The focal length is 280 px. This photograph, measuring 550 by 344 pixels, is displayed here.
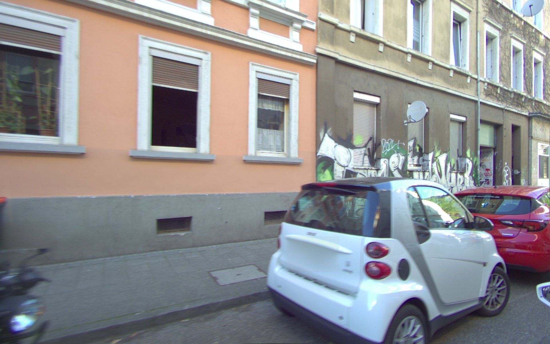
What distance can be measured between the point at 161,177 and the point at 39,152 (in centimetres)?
183

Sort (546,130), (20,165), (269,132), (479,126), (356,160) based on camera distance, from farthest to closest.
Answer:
(546,130), (479,126), (356,160), (269,132), (20,165)

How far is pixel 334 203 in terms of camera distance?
104 inches

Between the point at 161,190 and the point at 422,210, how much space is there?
4.40 m

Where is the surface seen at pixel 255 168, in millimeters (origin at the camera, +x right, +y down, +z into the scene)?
(-496, -113, 6318)

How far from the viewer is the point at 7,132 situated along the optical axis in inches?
171

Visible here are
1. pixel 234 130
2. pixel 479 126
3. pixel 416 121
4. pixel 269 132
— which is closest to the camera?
pixel 234 130

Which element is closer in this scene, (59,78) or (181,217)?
(59,78)

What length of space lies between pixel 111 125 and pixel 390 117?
749cm

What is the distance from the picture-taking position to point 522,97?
13739 millimetres

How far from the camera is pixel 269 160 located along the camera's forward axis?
21.4 ft

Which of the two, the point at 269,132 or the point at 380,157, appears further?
the point at 380,157

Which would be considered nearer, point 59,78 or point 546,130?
point 59,78

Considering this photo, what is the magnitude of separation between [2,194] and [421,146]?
10808 millimetres

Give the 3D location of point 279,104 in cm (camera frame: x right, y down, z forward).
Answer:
(5, -165, 698)

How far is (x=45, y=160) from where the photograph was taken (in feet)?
14.5

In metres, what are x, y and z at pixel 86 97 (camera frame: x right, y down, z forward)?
(-3.18, -1.23, 4.70)

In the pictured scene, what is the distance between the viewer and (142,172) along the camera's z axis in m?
5.13

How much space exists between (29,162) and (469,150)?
1344 cm

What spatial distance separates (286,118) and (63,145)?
447 cm

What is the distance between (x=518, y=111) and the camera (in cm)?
1342

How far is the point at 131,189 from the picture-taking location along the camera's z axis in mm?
5029

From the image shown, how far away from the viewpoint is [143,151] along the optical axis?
5066mm
